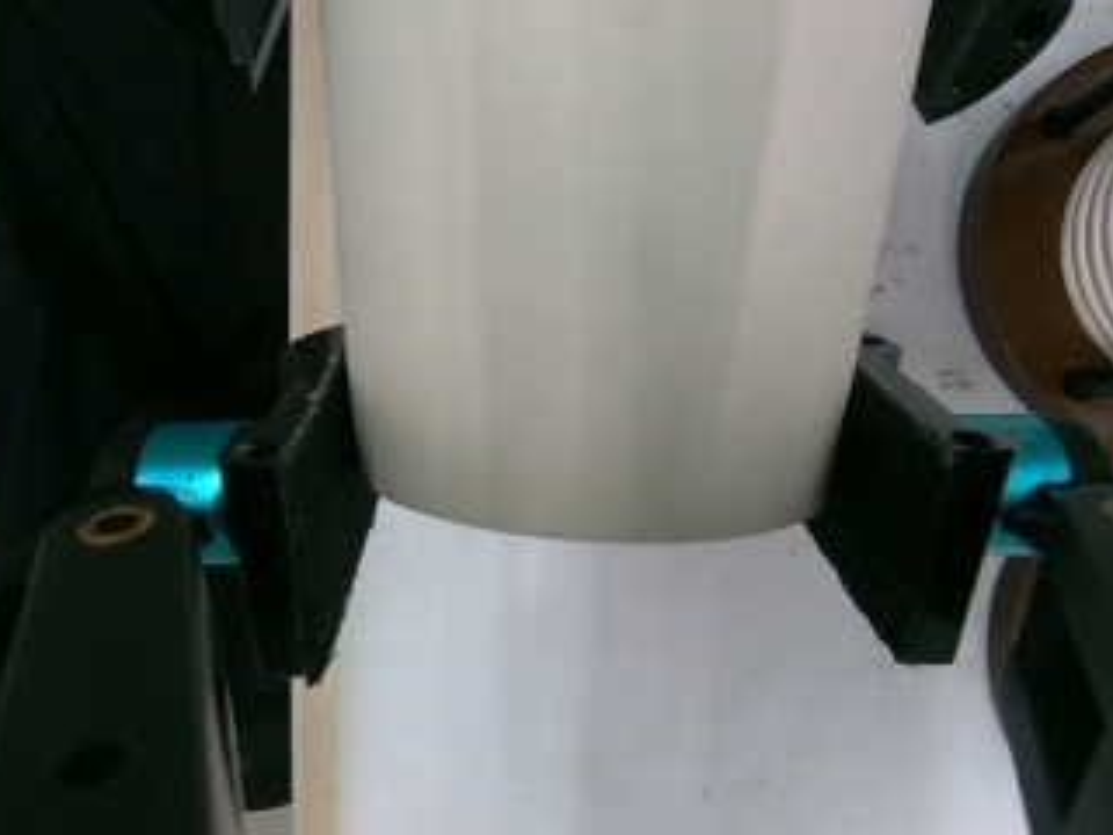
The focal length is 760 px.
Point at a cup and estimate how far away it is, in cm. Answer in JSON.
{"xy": [593, 262], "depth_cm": 5.7}
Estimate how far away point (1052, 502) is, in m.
0.063
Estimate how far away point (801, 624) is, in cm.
19.5
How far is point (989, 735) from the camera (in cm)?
19.2
